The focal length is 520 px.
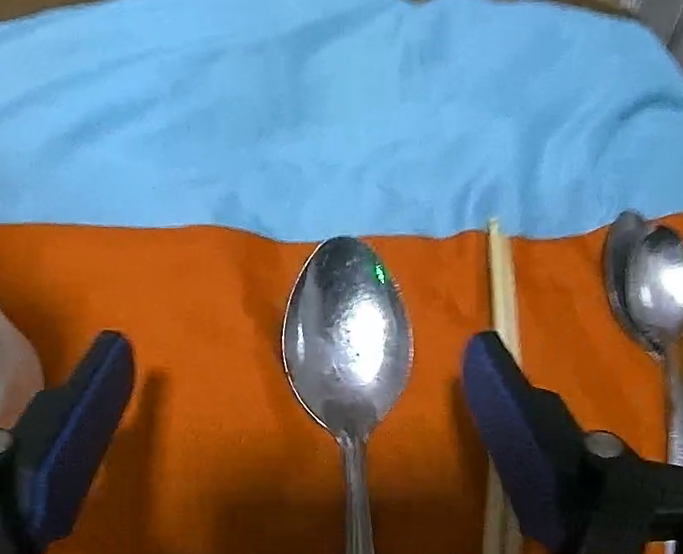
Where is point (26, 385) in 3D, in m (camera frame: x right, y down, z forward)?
(-0.086, 0.033, 0.122)

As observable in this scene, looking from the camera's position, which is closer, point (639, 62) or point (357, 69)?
point (357, 69)

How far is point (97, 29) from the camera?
0.207 m

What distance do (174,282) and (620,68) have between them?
0.246 m

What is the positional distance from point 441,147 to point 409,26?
76 mm

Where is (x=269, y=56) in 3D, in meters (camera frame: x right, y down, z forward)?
(-0.031, -0.097, 0.210)

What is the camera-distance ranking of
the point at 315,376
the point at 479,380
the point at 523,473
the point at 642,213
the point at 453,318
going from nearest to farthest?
the point at 523,473 → the point at 479,380 → the point at 315,376 → the point at 453,318 → the point at 642,213

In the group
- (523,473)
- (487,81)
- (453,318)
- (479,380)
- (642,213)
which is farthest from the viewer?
(487,81)

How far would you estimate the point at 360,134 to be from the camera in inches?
7.89

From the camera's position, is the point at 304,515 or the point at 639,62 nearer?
the point at 304,515

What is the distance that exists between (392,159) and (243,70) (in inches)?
2.96

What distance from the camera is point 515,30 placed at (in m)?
0.235

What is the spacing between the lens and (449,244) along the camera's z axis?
0.588ft

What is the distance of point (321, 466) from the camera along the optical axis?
131 millimetres

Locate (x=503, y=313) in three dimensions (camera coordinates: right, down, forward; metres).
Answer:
(0.052, 0.013, 0.160)

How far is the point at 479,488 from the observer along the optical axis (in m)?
0.131

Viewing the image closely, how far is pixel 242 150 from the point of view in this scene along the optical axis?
18.8 cm

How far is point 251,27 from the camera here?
215 millimetres

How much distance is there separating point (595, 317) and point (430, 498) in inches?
3.48

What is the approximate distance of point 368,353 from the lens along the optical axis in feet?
0.453

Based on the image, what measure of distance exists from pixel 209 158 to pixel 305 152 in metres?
0.037

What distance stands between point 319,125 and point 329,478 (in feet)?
0.442

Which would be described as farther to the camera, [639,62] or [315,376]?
[639,62]
